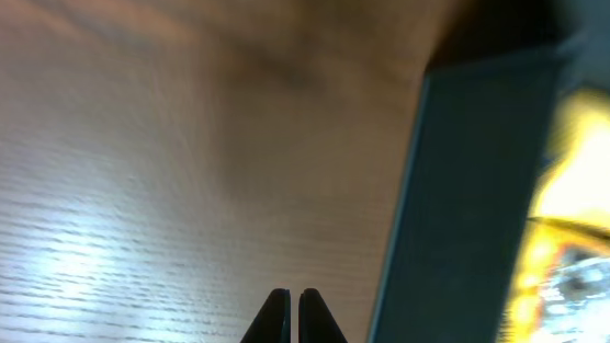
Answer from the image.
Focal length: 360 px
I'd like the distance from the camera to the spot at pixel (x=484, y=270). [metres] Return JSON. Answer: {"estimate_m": 0.144}
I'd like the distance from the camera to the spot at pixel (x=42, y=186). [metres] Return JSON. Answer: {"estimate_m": 0.152}
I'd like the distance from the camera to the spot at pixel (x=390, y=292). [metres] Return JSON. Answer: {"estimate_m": 0.204}
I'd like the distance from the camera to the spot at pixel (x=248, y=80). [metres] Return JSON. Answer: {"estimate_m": 0.173}
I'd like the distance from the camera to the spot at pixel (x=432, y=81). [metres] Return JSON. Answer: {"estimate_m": 0.196}
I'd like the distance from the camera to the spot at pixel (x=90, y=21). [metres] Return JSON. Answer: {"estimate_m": 0.149}
